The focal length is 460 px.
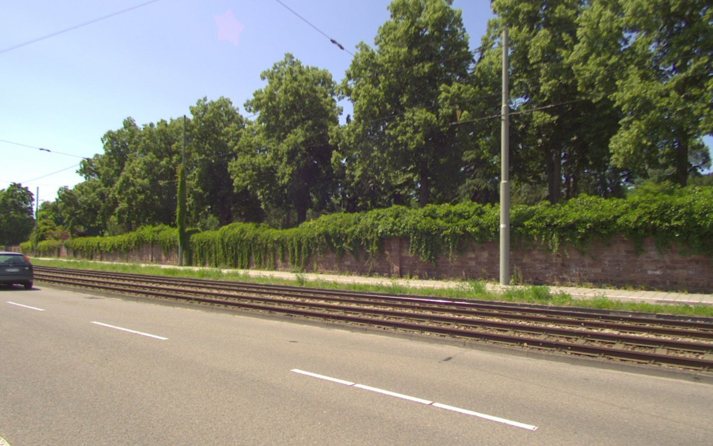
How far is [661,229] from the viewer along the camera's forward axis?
631 inches

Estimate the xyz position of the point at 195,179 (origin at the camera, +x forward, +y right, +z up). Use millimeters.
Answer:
(42359, -14938, 3852)

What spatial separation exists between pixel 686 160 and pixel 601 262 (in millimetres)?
6215

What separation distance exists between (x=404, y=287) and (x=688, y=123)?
452 inches

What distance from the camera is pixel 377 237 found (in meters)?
22.9

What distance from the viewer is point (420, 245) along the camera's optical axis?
844 inches

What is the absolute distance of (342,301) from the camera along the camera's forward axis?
1253cm

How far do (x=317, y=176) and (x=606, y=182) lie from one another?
876 inches

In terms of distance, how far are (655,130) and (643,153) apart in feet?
2.68

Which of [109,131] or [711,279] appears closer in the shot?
[711,279]

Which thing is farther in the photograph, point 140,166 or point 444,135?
point 140,166

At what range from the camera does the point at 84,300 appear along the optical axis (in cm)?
1215

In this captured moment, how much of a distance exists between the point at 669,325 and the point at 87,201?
231ft

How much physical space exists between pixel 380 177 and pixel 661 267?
18.0 metres

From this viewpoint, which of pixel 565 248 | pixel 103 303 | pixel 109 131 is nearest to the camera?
pixel 103 303

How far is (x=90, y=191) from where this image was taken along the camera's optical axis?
6537 cm

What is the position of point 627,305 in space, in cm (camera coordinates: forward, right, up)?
(1187, 674, -200)

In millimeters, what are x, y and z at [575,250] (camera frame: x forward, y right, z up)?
(17807, 8194, -996)

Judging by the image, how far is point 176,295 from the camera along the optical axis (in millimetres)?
14360

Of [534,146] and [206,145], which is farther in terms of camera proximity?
[206,145]

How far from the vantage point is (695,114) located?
1756 centimetres

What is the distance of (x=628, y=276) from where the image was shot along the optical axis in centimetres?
1671

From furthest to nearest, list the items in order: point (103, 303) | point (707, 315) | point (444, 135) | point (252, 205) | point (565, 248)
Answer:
1. point (252, 205)
2. point (444, 135)
3. point (565, 248)
4. point (103, 303)
5. point (707, 315)
